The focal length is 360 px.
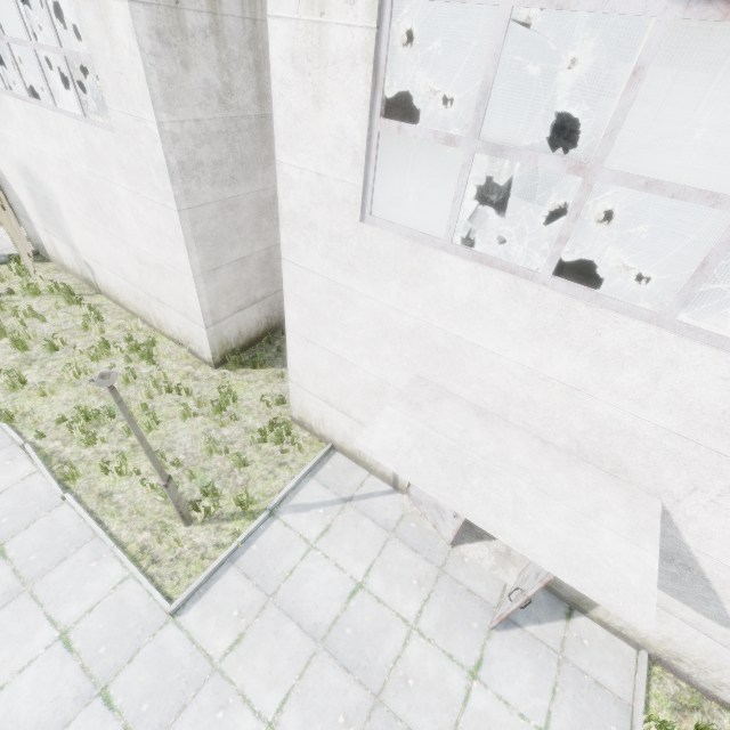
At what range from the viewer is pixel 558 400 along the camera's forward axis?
167 inches

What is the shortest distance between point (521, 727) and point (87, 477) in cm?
804

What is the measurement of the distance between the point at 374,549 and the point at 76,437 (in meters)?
6.29

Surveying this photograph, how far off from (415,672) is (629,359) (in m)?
5.04

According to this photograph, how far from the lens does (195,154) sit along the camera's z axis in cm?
650

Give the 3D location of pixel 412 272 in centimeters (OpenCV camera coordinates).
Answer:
(58, -114, 448)

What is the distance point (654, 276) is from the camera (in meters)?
13.7

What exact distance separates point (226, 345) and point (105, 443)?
3285mm

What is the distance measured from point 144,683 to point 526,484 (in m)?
5.57

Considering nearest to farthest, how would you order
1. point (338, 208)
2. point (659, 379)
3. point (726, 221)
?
point (659, 379) → point (338, 208) → point (726, 221)

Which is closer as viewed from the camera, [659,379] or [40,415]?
[659,379]

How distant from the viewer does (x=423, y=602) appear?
19.1 ft

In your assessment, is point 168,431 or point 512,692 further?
point 168,431

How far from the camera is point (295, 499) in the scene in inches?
273

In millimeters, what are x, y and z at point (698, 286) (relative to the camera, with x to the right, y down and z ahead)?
(2781, -651, 3043)

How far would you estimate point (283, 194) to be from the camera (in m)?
5.03

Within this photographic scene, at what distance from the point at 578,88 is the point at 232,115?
49.5 feet

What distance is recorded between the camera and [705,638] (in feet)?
15.6

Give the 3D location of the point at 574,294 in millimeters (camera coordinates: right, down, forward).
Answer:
(2076, -696, 3621)

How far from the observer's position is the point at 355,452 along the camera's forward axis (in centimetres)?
741

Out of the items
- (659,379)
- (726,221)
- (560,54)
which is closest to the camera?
(659,379)

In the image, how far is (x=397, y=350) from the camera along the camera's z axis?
5.30 metres

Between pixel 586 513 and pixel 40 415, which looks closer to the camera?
pixel 586 513
